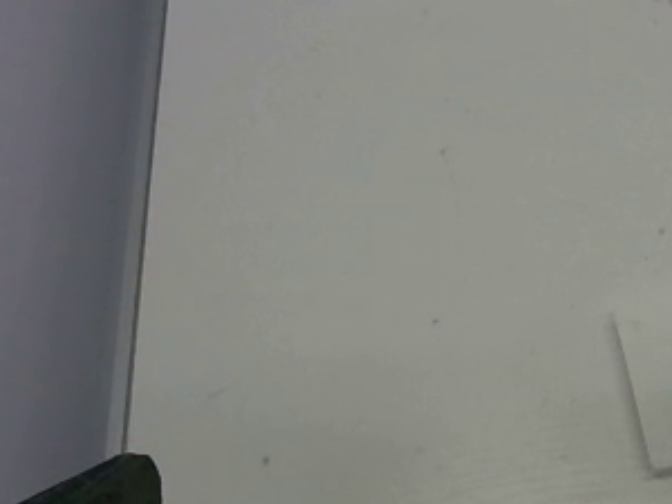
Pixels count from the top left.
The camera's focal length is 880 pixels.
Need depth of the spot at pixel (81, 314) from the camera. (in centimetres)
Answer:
51.7 cm
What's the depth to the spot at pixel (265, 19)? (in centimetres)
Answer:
54.3 cm
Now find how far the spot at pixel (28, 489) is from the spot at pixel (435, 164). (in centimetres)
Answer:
26.7 cm
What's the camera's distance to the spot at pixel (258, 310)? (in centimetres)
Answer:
46.3 cm
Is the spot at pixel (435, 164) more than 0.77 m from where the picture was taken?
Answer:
no
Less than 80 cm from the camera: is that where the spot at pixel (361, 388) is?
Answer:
yes
